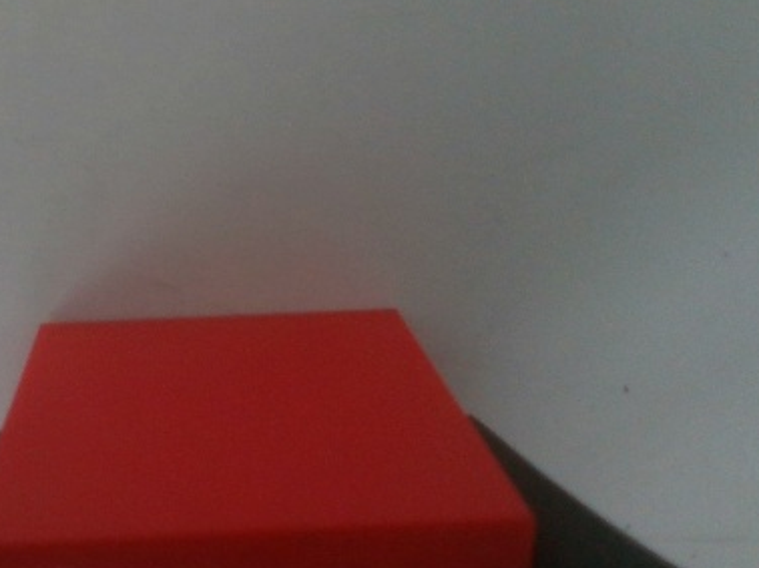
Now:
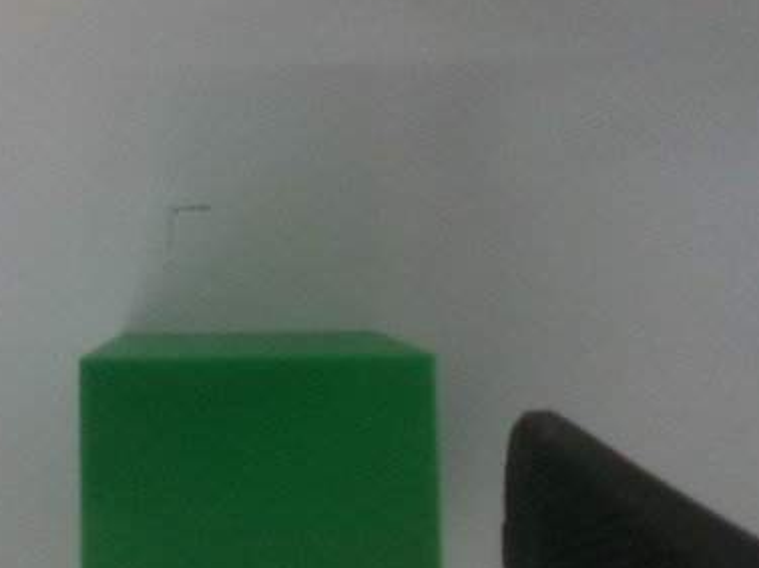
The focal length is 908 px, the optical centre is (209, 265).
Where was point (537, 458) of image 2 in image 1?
on the gripper
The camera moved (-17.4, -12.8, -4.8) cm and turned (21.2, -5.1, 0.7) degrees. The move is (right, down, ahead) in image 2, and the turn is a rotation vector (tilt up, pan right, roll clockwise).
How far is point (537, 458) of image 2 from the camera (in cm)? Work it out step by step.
Same point in image 1: it moves with the camera, so can't triangulate
Depth ≈ 10.6 cm
